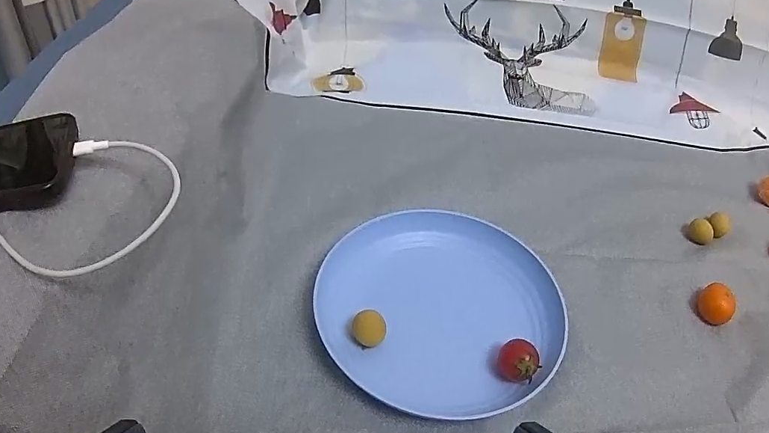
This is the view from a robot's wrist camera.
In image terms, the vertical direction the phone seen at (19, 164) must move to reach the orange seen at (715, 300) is down.
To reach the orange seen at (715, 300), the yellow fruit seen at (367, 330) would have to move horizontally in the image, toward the right.
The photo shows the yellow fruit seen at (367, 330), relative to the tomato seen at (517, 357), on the left.
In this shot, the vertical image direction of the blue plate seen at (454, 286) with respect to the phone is down.
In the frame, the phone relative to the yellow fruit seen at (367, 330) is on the left.
